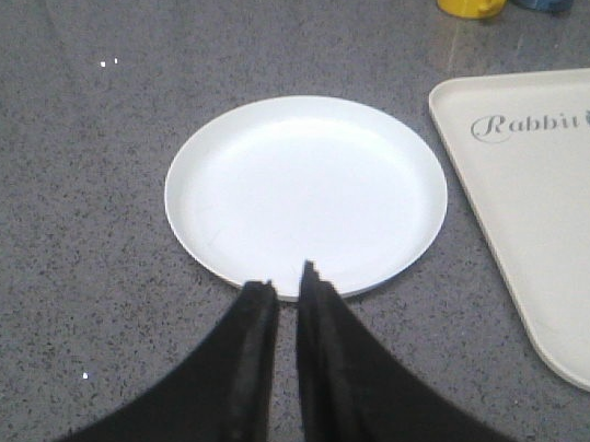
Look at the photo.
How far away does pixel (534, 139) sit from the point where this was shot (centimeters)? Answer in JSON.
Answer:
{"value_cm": 39.9}
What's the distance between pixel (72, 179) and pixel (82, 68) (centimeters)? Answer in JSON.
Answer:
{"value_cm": 15.1}
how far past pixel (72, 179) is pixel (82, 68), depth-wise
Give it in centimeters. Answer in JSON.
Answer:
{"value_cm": 9.9}
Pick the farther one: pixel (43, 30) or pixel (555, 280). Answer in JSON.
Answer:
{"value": "pixel (43, 30)"}
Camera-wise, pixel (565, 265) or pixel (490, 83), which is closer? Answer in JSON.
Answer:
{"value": "pixel (565, 265)"}
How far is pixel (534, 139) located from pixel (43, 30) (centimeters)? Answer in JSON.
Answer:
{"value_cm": 46.9}
